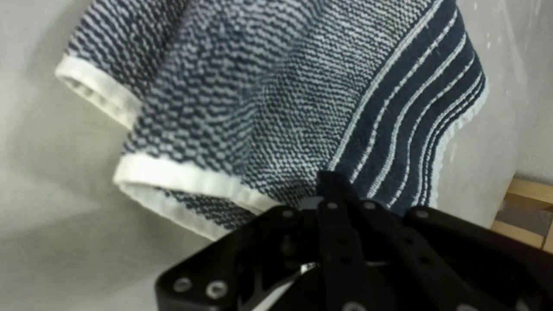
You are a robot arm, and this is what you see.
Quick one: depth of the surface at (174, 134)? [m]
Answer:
0.115 m
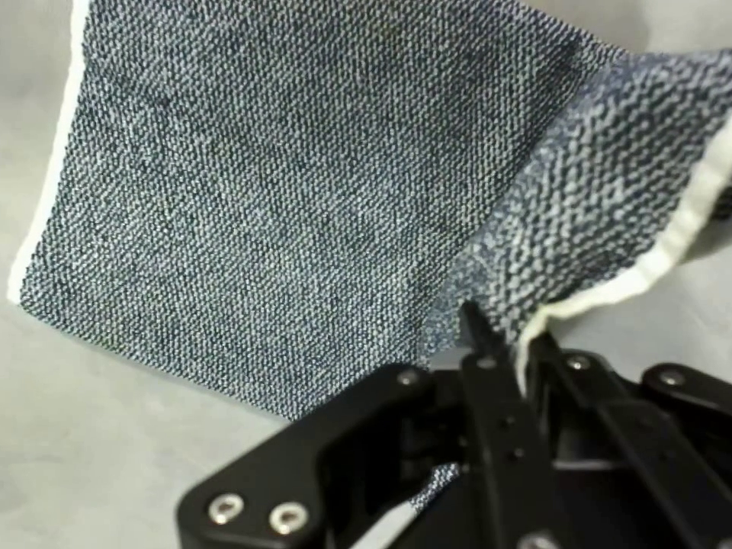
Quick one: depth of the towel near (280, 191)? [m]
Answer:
0.285 m
